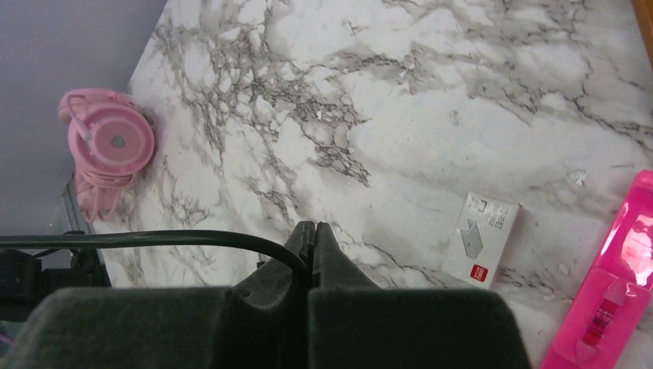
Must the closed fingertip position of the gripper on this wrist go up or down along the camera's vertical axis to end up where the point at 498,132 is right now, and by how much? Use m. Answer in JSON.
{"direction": "up", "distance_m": 0.055}

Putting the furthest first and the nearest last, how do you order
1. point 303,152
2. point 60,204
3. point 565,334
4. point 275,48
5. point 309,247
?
point 60,204, point 275,48, point 303,152, point 565,334, point 309,247

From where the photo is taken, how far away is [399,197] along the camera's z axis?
25.6 centimetres

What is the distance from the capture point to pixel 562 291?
0.187 m

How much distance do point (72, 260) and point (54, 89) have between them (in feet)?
1.023

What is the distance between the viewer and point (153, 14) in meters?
0.622

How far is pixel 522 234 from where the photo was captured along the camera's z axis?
203 mm

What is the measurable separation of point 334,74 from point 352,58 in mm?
22

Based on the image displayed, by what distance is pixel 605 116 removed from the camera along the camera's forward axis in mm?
190

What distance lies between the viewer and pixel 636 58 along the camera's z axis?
18.6 cm

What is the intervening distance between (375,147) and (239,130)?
0.186m

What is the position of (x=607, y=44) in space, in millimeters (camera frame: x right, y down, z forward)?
(165, -85, 196)

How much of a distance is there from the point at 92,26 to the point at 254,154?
46.8 centimetres

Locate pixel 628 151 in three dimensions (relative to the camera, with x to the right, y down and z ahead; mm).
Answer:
(164, -19, 181)

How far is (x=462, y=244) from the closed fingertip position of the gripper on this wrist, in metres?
0.108

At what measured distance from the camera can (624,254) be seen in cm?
16.6

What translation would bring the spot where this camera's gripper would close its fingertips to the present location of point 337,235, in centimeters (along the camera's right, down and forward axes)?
(1.3, 2.3, 13.4)

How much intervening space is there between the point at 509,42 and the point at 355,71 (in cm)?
12.6

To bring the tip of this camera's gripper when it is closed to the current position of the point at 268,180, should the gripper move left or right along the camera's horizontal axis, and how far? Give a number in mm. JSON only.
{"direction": "left", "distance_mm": 57}

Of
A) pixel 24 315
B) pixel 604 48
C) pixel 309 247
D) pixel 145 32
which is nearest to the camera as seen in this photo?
pixel 309 247

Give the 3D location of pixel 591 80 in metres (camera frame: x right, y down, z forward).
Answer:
(0.157, -0.063, 0.197)

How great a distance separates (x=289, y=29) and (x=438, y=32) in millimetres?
179

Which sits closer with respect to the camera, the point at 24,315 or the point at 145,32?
the point at 24,315

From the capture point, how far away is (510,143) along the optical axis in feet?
0.711

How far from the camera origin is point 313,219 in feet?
0.989

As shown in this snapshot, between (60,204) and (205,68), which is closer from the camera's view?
(205,68)
